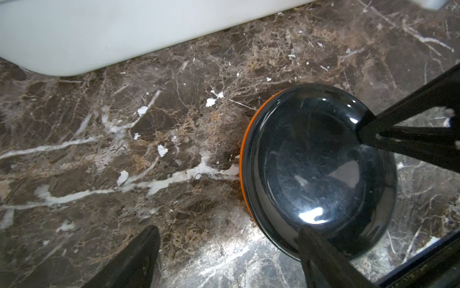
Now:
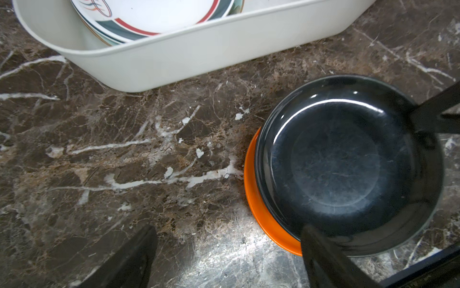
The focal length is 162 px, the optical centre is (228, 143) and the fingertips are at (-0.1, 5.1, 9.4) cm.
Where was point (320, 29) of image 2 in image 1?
out of view
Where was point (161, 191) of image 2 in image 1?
[114, 202]
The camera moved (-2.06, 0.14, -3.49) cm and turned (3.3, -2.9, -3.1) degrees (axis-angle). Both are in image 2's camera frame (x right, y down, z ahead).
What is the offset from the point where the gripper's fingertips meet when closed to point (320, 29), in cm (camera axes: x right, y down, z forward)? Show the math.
Same point in image 1: out of view, so can't triangulate
Depth ≈ 19.1 cm
Right of the camera ≈ 11.0 cm
Down from the camera ≈ -12.6 cm
Offset = (right, down, depth) - fingertips = (11.0, -12.6, 19.1) - (-0.1, 5.1, 9.4) = (11.1, -17.7, 9.7) cm
Is that point where the fingertips would close? no
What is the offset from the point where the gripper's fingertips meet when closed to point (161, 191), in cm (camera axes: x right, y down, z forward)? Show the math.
Same point in image 1: (114, 202)
Lens distortion: small
Without the rotation = (114, 202) rotated by (-3.3, 2.9, 3.1) degrees = (120, 205)
Shift in x = 120 - 161 = -41 px
Pixels from centre = 120 - 228 = -108 px
Depth = (focal length · move right - pixels from centre · move ahead) / shift = (162 · (-2.06) - (-108) · (-3.49)) / (-41) = (-333.72 - 376.92) / (-41) = -710.64 / (-41) = 17.3 cm
Right of the camera ≈ -7.1 cm
Down from the camera ≈ 4.8 cm
Offset = (right, down, depth) - fingertips = (-7.1, 4.8, 17.3) - (-0.1, 5.1, 9.4) = (-7.0, -0.3, 7.9) cm
Is that point where the fingertips would close? no
